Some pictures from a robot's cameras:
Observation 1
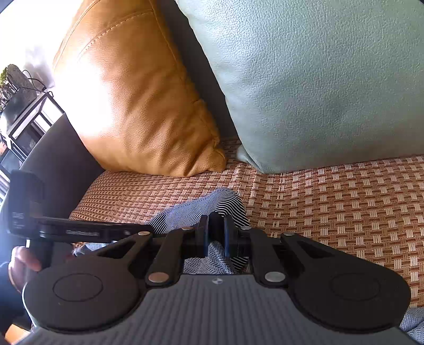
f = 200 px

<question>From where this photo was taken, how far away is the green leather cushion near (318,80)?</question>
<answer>roughly 6.3 inches</answer>
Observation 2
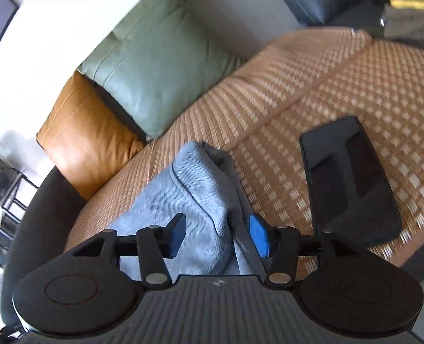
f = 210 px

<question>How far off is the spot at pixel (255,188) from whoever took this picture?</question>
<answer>roughly 9.3 inches</answer>
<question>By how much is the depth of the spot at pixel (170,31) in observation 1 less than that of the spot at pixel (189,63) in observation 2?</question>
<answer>11.7 inches</answer>
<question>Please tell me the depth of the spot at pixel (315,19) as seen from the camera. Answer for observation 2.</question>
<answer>roughly 18.1 inches</answer>
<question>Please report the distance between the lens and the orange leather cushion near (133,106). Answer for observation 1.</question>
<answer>roughly 11.0 inches</answer>
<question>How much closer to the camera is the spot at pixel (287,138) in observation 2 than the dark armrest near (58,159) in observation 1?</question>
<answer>8.6 inches</answer>
